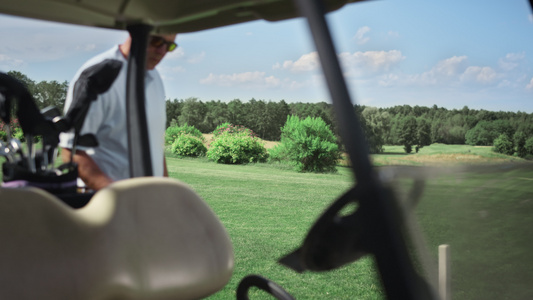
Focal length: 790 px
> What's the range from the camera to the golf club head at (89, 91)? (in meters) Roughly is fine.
~3.38 meters
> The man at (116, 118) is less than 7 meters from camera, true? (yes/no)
yes
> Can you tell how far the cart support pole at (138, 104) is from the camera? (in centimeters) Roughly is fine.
~363 centimeters
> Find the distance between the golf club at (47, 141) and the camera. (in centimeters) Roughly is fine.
~318 centimeters
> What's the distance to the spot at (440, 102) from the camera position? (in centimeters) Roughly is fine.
~252 centimeters
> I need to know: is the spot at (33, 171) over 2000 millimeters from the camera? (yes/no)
yes
